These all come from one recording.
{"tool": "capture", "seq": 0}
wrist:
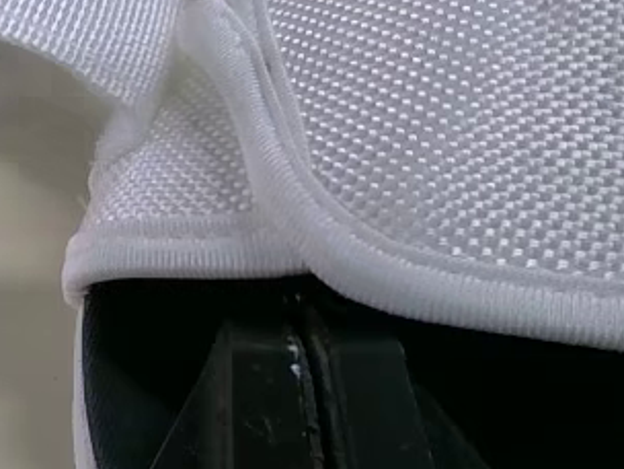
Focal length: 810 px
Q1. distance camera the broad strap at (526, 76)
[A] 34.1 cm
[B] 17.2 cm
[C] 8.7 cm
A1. [C] 8.7 cm

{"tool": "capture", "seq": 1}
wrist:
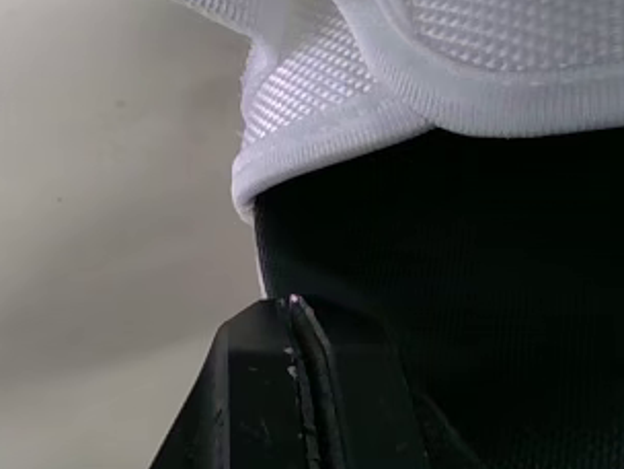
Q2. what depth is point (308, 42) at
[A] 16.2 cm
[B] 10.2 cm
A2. [B] 10.2 cm

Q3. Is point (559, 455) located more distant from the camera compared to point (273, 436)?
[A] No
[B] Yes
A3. [B] Yes

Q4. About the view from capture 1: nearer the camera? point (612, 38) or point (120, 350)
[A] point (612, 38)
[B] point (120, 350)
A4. [A] point (612, 38)

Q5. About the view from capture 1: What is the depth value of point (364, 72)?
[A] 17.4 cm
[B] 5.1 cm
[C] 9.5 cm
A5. [C] 9.5 cm

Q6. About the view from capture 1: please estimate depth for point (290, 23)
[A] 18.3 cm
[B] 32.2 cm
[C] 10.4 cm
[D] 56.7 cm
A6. [C] 10.4 cm

